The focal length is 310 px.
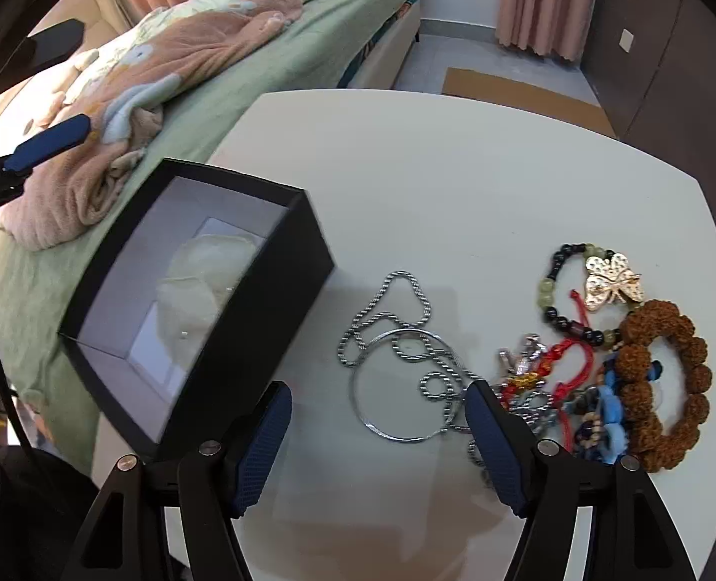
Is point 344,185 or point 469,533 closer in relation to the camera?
point 469,533

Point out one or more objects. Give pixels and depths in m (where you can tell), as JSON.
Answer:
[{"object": "black jewelry box", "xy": [197, 292], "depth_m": 0.142}, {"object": "gold butterfly", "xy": [611, 277], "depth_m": 0.126}, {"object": "white table", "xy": [462, 173], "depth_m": 0.174}, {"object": "silver chain", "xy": [397, 313]}, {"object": "brown bead bracelet", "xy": [666, 383]}, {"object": "silver bangle", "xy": [401, 388]}]

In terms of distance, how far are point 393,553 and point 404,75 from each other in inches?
50.66

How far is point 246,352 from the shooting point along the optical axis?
11.7 centimetres

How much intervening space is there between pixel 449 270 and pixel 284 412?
10.3cm

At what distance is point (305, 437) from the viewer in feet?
0.42

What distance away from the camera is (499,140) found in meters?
0.18

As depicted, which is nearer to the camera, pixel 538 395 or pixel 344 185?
pixel 538 395

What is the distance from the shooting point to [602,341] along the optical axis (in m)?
0.12

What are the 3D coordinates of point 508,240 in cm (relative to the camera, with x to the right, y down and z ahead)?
(8.1, -2.8, 15.2)

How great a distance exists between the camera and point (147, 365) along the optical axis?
0.15 meters

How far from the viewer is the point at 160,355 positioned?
6.05 inches

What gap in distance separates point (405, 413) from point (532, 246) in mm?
110

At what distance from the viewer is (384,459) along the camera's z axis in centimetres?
11.9

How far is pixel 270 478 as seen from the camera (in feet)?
0.40

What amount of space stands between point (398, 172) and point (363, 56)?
586mm

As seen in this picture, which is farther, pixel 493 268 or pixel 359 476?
pixel 493 268

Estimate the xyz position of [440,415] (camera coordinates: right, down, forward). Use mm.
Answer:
(36, 55, 124)
